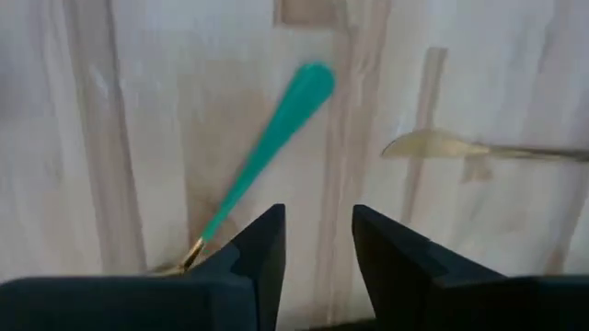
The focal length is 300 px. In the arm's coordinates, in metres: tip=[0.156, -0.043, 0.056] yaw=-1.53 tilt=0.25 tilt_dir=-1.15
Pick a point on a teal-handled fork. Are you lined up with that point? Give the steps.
Teal-handled fork: pixel (268, 148)
Where the gripper would land: (288, 173)
Offset right in the image: about -0.012 m
Offset up in the image: about 0.016 m
Image right, in the arm's axes = (cos(yaw), sin(yaw)) = (cos(-1.53), sin(-1.53)) = (0.041, -0.999)
Image up, in the arm's axes = (-sin(yaw), cos(yaw)) = (0.999, 0.041)
Move = offset right * image right + offset up * image up = -0.012 * (0.041, -0.999) + 0.016 * (0.999, 0.041) = (0.015, 0.013) m
Goal = tip + move = (0.156, -0.043) + (0.015, 0.013) = (0.171, -0.030) m
Distance to move = sqrt(0.015^2 + 0.013^2) = 0.01985 m
Lined up (within 0.02 m)? 0.01985 < 0.02, so yes
